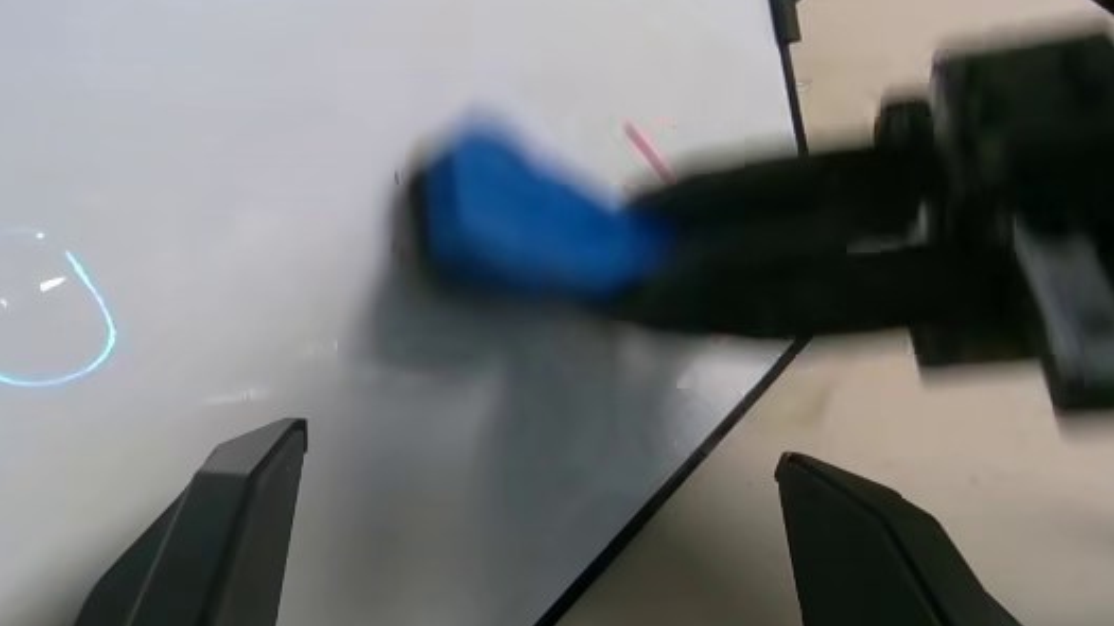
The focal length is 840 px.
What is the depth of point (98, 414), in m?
0.13
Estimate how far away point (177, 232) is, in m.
0.14
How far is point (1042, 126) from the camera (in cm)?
15.3
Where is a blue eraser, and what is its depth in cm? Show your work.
Pixel: (512, 230)
Edges: (421, 175), (620, 293)
Apparent size = sqrt((620 - 421)^2 + (293 - 175)^2) = 231 px
Actual size: about 5.2 cm
Depth = focal length * actual size / apparent size = 840 * 5.2 / 231 = 18.9 cm
